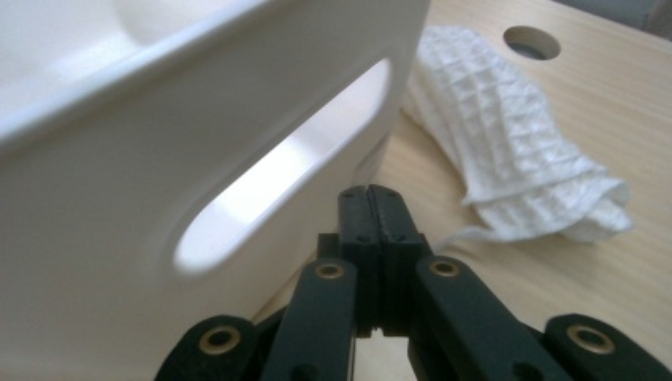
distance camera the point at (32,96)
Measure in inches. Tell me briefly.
Around 9.1 inches.
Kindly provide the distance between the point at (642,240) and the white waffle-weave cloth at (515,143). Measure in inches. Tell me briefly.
About 4.1 inches, straight-line.
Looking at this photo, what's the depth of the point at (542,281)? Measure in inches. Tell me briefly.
I'd estimate 7.2 inches.
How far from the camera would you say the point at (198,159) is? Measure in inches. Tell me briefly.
Approximately 2.7 inches.
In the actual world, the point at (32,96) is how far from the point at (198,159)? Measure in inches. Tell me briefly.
About 9.7 inches, straight-line.
